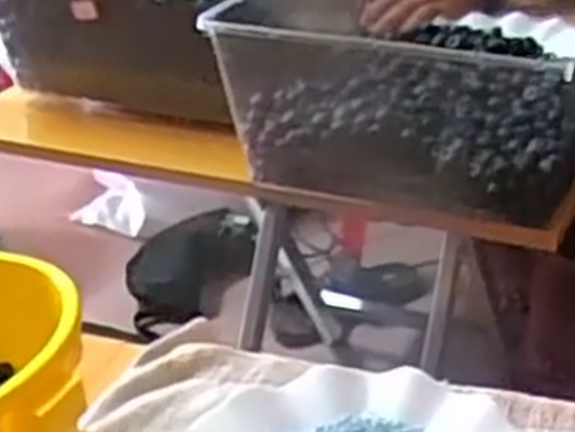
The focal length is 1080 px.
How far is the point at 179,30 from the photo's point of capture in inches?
39.58

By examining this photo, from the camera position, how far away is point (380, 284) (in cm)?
171.1

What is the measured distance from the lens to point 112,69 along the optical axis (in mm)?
1061

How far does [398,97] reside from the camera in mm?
846

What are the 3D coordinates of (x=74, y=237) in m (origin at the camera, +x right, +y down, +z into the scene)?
(-0.375, 0.038, 1.962)

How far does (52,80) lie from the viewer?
42.51 inches

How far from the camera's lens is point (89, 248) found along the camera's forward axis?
197.2 centimetres

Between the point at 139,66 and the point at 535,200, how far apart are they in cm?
42.9

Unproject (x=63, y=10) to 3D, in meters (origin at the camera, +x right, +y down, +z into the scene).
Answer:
(-0.202, -0.187, 0.999)

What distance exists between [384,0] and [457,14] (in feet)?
0.325

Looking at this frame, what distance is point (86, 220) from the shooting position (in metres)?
1.938

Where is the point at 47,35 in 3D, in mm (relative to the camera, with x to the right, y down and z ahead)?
(-223, -170, 1034)

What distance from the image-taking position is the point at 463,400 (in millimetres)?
584

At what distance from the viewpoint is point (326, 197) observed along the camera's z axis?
885mm
